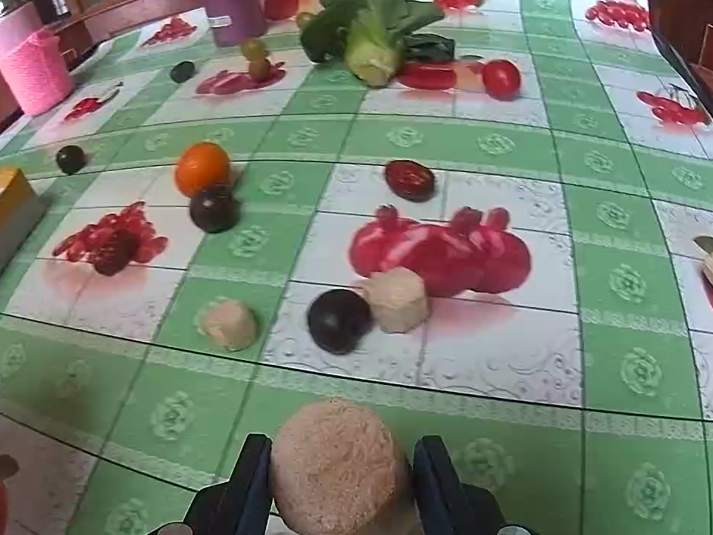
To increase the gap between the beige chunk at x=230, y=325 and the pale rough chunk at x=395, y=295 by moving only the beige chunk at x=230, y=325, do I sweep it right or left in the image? left
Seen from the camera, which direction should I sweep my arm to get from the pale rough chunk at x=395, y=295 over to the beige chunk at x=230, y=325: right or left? left
